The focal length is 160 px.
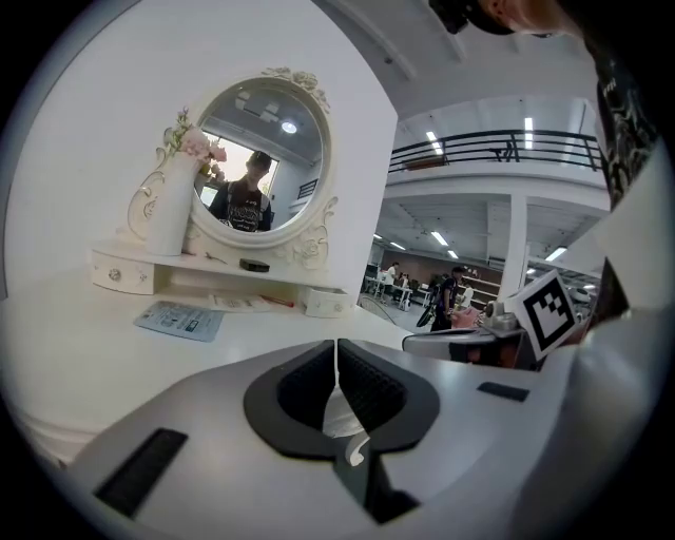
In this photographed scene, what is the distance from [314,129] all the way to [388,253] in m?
4.825

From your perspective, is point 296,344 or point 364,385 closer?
point 364,385

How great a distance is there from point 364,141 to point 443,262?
524.9cm

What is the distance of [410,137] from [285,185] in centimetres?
395.8

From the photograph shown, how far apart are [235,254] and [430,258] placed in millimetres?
5678

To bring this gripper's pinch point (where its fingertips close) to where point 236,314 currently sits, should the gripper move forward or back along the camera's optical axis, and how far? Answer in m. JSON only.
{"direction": "forward", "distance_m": 0.201}

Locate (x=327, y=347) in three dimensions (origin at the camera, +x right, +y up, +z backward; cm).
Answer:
(-0.5, -5.2, -9.4)

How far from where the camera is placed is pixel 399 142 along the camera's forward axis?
9.801 ft

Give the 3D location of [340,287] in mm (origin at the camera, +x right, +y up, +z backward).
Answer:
(15, -72, -536)

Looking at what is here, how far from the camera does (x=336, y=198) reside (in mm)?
601

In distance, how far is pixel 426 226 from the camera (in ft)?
13.258

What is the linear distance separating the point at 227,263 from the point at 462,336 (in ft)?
1.646

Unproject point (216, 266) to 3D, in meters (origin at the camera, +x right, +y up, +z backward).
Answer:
(-0.280, 0.000, -0.325)

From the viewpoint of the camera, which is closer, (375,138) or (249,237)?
(249,237)

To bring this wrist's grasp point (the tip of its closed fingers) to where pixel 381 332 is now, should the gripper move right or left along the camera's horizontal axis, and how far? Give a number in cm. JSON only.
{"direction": "right", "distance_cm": 12.7}

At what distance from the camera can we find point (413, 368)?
0.066 metres

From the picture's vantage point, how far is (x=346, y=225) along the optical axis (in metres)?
0.685

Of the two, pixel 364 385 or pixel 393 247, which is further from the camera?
pixel 393 247

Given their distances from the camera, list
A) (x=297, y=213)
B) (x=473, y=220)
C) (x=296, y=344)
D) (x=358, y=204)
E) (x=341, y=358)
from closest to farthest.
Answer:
(x=341, y=358)
(x=296, y=344)
(x=297, y=213)
(x=358, y=204)
(x=473, y=220)

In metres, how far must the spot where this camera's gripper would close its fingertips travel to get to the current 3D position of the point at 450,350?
0.115

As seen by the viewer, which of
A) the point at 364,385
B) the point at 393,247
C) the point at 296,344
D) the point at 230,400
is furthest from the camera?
the point at 393,247

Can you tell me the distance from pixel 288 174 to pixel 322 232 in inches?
9.71

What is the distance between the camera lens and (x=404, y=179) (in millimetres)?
2562

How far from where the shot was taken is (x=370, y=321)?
521mm

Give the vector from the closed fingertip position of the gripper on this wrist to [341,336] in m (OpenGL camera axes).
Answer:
(0.005, -0.115, -0.249)

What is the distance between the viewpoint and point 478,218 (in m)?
2.639

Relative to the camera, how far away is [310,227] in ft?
1.841
